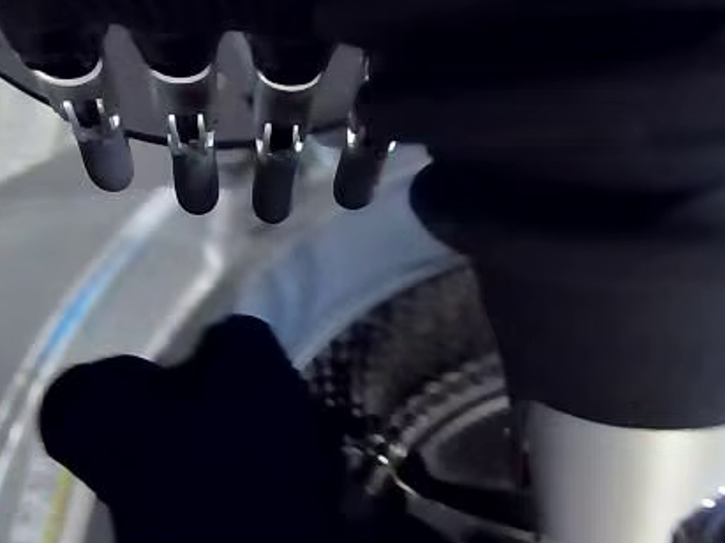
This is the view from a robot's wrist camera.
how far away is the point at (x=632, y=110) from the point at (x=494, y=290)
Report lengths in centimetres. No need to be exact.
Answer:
3
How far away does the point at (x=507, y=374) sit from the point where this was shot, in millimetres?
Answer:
100
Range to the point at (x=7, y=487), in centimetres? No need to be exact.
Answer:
21
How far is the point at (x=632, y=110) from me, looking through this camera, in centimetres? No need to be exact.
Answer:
6
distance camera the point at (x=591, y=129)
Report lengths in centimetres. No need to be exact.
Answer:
6
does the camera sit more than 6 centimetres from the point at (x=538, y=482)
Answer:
Yep
